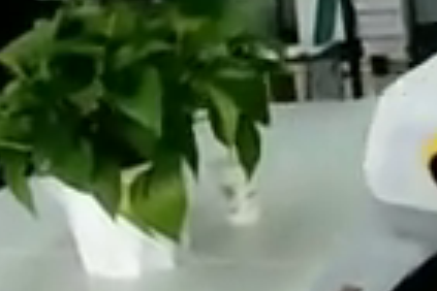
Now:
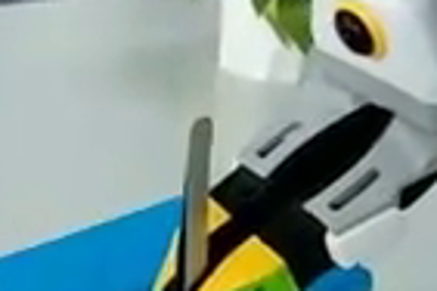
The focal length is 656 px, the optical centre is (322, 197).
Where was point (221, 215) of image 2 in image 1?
moved
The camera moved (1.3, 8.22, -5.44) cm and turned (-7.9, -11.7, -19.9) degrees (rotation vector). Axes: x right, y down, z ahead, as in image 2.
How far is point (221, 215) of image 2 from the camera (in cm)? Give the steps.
Same point in image 1: it moved, so can't triangulate
Depth by eye ≈ 27.6 cm
